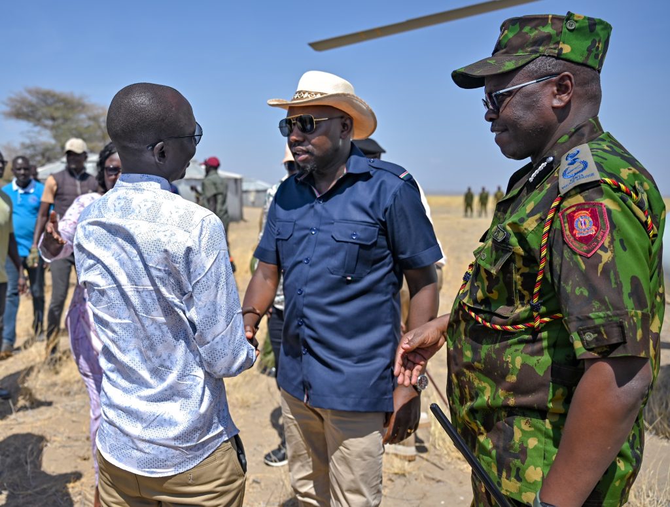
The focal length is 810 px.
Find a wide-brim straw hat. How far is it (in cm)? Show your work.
Pixel: (332, 97)
Opposite edges: (298, 86), (375, 118)
Size in the image = sqrt((375 - 298)**2 + (118 - 86)**2) = 83 px
Actual size ~ 25.9 cm
Depth = focal length * actual size / size in the image = 810 * 25.9 / 83 = 252.8 cm
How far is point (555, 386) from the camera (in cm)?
159.0
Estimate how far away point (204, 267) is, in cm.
176.7
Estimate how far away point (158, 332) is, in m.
1.792
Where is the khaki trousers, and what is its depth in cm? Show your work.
Pixel: (176, 487)
Opposite edges: (99, 489), (244, 477)
Size in the image = sqrt((244 - 99)**2 + (489 - 477)**2) = 145 px
Actual size ~ 33.6 cm
Depth = focal length * actual size / size in the image = 810 * 33.6 / 145 = 187.7 cm
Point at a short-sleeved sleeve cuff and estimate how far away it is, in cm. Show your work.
Pixel: (611, 335)
Opposite edges: (570, 334), (657, 335)
Size in the image = sqrt((657 - 570)**2 + (335 - 334)**2) = 87 px
Actual size ~ 15.4 cm
Depth = focal length * actual size / size in the image = 810 * 15.4 / 87 = 143.4 cm
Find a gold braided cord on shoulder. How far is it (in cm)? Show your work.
Pixel: (542, 266)
Opposite edges: (483, 326), (630, 189)
Size in the image = sqrt((630 - 483)**2 + (326 - 189)**2) = 201 px
Actual size ~ 38.5 cm
Depth = focal length * actual size / size in the image = 810 * 38.5 / 201 = 155.1 cm
